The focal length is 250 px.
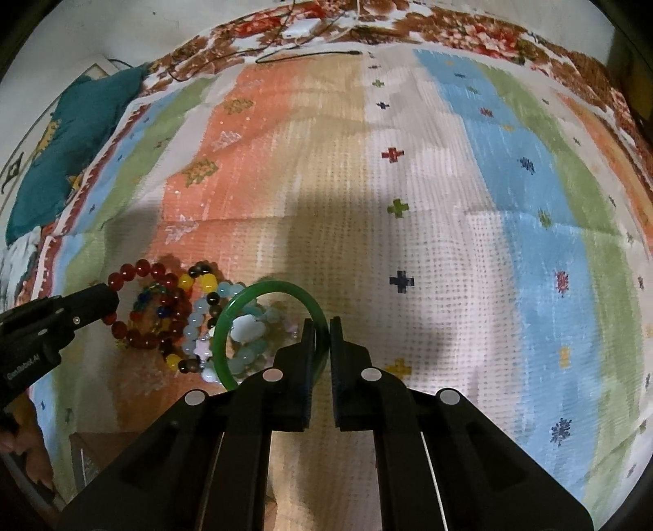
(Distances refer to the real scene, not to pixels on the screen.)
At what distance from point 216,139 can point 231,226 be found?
15.5cm

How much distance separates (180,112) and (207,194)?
0.894 ft

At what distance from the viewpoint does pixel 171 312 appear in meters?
0.171

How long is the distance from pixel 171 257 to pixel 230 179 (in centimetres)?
9.4

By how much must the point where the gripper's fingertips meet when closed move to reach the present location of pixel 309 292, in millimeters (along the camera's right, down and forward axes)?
(-11, -20, 36)

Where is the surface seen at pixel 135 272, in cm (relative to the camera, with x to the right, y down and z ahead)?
(-14.3, 0.4, 15.0)

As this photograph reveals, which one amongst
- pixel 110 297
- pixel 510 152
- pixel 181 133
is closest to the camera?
pixel 110 297

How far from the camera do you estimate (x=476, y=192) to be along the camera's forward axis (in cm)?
17.1

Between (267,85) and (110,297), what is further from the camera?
(267,85)

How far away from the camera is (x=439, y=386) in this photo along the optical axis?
0.419ft

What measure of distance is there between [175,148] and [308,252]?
267 mm

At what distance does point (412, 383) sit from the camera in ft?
0.436

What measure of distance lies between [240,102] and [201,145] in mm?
92

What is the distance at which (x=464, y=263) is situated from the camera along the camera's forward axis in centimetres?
15.2

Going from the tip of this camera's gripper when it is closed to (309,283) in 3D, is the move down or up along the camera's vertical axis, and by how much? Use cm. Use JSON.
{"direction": "up", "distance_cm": 2.6}

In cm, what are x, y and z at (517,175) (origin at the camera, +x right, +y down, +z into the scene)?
(17.8, -8.5, 17.1)

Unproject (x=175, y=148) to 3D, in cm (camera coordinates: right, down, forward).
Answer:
(-20.9, -16.6, 27.5)

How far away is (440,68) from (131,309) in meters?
0.528

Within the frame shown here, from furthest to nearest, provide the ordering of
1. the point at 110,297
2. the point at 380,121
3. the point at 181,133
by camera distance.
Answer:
the point at 181,133 → the point at 380,121 → the point at 110,297

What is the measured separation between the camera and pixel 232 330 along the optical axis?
5.86 inches

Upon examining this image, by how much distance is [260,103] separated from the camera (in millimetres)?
280

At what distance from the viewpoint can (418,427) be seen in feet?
0.175

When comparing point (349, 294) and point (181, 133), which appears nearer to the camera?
point (349, 294)

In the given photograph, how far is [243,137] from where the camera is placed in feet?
0.831

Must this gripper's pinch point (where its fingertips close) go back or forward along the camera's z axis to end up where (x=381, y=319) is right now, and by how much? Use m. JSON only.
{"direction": "forward", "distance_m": 0.021}

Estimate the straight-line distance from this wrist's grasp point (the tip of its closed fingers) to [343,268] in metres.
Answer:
0.054

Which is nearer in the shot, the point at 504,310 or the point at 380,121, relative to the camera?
the point at 504,310
